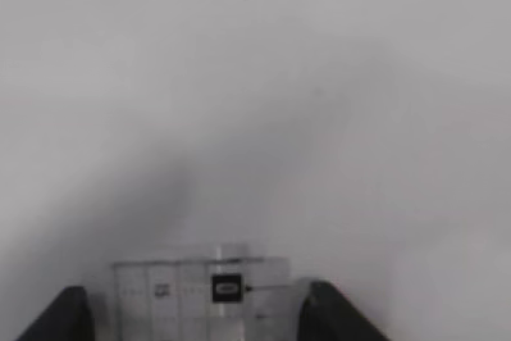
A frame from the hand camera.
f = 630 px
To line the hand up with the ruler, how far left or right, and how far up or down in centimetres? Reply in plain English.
The in-plane displacement between the gripper axis and the ruler amounts to 0.2 centimeters to the right and 0.6 centimeters down.

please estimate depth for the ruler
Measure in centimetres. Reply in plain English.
The range from the camera to the ruler is 12.1 centimeters.

